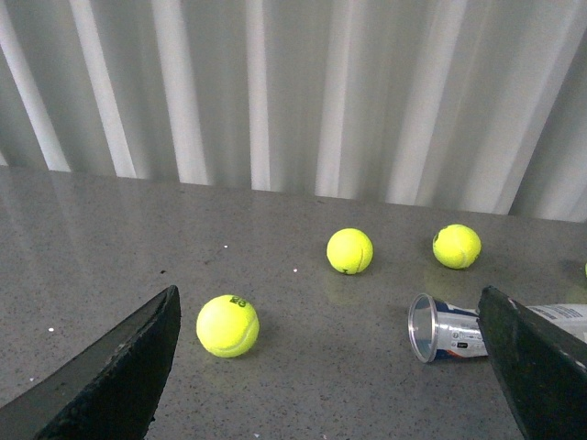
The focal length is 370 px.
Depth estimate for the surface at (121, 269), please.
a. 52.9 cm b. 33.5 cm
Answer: a. 52.9 cm
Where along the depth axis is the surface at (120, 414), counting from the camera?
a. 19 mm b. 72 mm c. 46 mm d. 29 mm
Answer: b. 72 mm
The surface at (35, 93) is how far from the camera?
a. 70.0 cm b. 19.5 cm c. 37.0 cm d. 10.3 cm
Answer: a. 70.0 cm
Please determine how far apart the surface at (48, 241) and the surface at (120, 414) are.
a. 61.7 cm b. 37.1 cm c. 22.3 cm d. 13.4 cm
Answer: a. 61.7 cm
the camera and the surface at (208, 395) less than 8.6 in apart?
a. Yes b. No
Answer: b. No
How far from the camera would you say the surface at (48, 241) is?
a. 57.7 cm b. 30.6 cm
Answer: a. 57.7 cm
